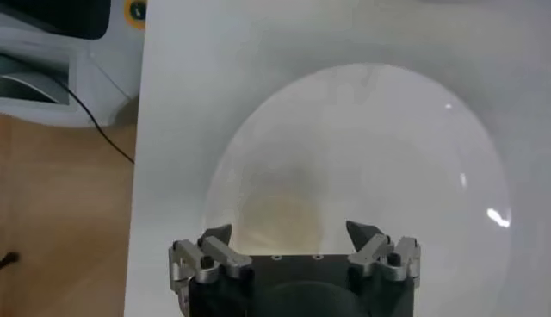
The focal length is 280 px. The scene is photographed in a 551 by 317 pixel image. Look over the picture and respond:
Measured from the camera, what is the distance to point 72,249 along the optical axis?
93.3cm

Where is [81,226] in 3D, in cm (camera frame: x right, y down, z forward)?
(-65.1, 20.7, 93.3)

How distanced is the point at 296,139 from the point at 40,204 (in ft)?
3.375

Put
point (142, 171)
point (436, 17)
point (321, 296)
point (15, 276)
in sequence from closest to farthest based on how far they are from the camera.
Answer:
point (321, 296) < point (142, 171) < point (436, 17) < point (15, 276)

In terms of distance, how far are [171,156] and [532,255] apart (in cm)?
40.7

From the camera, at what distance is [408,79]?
0.925 feet

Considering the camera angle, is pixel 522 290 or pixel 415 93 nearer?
pixel 415 93

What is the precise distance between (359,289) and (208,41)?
234mm

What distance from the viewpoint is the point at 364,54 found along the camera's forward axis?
0.922 ft

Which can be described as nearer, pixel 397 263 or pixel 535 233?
pixel 397 263

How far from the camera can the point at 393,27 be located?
0.937 ft

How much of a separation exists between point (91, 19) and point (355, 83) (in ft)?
2.288

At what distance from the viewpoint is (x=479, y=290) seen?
1.010 feet

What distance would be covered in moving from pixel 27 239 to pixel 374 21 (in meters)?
1.172

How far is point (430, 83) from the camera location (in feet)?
0.942

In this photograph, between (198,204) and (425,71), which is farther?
(425,71)

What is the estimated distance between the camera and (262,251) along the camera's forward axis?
0.881 feet

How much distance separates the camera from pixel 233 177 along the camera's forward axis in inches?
10.28

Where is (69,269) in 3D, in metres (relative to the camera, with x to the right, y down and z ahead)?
(-0.693, 0.350, 0.933)

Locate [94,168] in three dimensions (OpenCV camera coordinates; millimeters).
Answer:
(-606, 16, 931)

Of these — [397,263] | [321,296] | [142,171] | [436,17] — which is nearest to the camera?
[321,296]

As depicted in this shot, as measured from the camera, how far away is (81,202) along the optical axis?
928 mm

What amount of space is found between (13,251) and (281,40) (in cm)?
114.0
